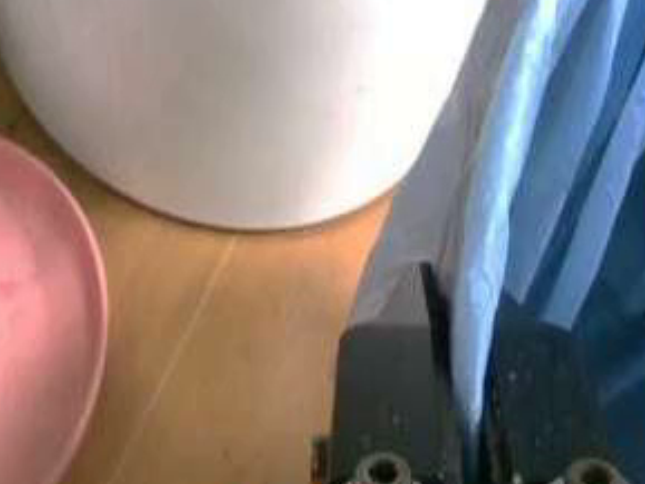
- What's the length of the vector from point (139, 465) to the pink dish near (16, 371) in millimeters? Digits only.
= 76
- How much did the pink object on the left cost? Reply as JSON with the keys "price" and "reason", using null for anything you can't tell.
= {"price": null, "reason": "The photo doesn't show what it cost."}
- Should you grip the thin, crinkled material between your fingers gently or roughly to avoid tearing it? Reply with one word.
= Gently
- how far away is the pink dish near (16, 371) from the camera in this shot
I need it in millimeters. Digits only.
= 406
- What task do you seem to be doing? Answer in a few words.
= Handling a blue cloth
